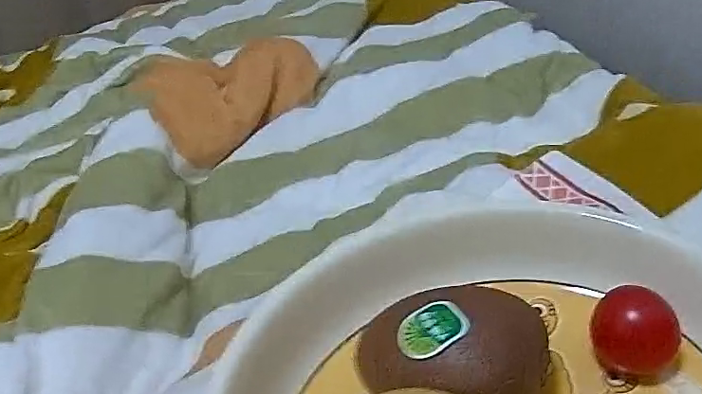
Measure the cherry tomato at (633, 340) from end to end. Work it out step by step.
Real span ≈ 3.3 cm
Edge pixels: (623, 380), (647, 289)
Span in pixels = √((647 − 623)² + (380 − 289)²) = 94 px
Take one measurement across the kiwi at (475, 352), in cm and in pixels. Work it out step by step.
Real span ≈ 6.0 cm
Edge pixels: (369, 322), (548, 373)
Span in pixels = √((548 − 369)² + (373 − 322)²) = 186 px
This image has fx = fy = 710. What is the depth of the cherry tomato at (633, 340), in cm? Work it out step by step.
Depth = focal length × real span ÷ span in pixels = 710 × 3.3 ÷ 94 = 24.9 cm
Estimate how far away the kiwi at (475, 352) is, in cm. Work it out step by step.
Depth = focal length × real span ÷ span in pixels = 710 × 6.0 ÷ 186 = 22.9 cm
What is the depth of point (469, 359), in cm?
20.9
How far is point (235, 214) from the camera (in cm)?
66.2
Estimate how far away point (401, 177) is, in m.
0.648
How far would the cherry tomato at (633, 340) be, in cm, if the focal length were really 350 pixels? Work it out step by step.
Depth = focal length × real span ÷ span in pixels = 350 × 3.3 ÷ 94 = 12.3 cm
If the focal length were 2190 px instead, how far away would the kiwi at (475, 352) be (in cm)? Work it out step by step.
Depth = focal length × real span ÷ span in pixels = 2190 × 6.0 ÷ 186 = 70.6 cm
